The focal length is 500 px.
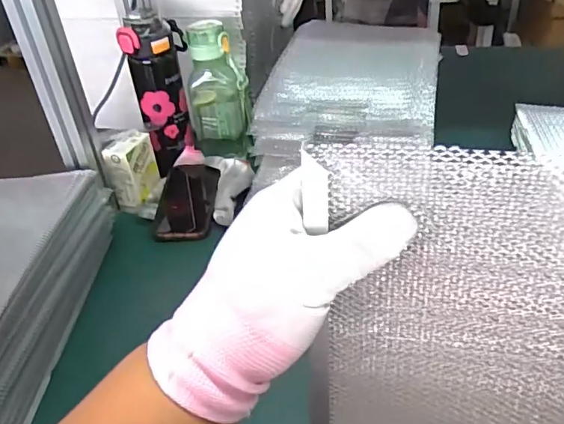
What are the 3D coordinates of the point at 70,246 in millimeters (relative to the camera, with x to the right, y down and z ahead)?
(-249, 41, 587)

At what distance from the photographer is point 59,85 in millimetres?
623

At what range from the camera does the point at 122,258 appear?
73.0cm

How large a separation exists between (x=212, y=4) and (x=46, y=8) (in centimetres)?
28.3

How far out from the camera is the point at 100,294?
690mm

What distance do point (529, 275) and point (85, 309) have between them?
1.883 feet

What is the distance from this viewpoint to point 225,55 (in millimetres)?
740

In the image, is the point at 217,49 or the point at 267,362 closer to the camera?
the point at 267,362

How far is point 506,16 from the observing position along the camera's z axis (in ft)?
8.446

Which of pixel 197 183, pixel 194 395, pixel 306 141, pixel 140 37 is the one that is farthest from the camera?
pixel 197 183

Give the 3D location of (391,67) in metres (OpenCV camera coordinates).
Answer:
(0.142, -0.187, 0.644)

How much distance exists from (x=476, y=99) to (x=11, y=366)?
1076 millimetres

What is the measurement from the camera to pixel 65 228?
58.1 cm

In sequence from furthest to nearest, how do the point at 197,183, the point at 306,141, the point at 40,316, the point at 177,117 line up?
the point at 197,183 > the point at 177,117 > the point at 306,141 > the point at 40,316

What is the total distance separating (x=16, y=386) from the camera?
484 millimetres

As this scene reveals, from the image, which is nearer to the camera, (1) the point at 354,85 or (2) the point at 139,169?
(1) the point at 354,85

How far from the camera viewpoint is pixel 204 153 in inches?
32.16

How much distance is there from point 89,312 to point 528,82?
3.371 feet

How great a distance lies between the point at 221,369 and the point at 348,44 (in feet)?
1.996

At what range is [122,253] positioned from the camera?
2.397 ft

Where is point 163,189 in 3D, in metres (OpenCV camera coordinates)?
(-0.187, -0.036, 0.786)

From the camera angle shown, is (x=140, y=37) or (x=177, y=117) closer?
(x=140, y=37)

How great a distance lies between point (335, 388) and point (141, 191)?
20.81 inches
